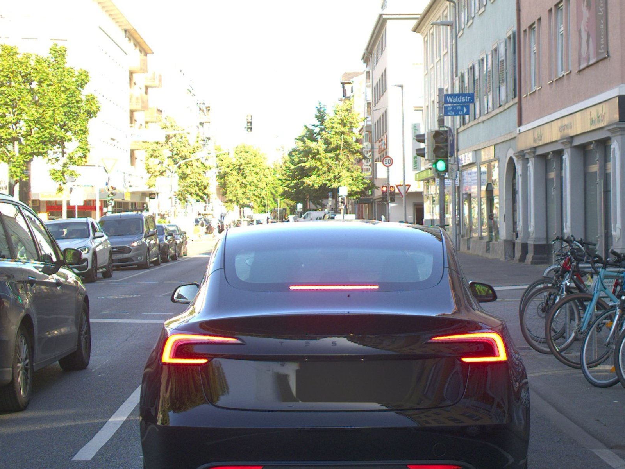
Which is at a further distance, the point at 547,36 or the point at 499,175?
the point at 499,175

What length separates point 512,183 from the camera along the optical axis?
143 feet

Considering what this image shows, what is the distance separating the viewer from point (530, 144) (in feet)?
129

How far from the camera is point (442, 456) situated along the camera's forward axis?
565 centimetres

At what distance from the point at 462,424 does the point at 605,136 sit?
25.0m

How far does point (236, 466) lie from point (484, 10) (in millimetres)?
46570

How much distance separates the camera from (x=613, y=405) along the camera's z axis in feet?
34.0

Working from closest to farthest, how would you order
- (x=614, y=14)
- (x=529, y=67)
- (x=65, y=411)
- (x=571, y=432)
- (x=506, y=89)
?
(x=571, y=432) → (x=65, y=411) → (x=614, y=14) → (x=529, y=67) → (x=506, y=89)

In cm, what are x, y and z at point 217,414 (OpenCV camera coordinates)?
(-40, 76, 568)

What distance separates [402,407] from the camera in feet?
18.7

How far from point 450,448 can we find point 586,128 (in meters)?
26.3

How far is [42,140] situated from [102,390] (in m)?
33.7

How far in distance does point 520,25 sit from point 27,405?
33.9 meters

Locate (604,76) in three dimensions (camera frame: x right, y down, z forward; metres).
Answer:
(6.54, -3.52, 29.92)

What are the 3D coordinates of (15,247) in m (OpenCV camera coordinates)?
(-2.28, 0.10, 10.31)

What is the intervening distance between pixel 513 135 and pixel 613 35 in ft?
47.3

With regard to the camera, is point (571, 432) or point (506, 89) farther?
point (506, 89)

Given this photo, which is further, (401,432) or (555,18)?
(555,18)

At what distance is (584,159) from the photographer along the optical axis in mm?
32174

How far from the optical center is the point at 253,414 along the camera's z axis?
18.7 feet

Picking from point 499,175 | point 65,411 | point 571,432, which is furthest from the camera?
point 499,175

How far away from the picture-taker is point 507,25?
146 feet

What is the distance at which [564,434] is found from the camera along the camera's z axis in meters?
9.21
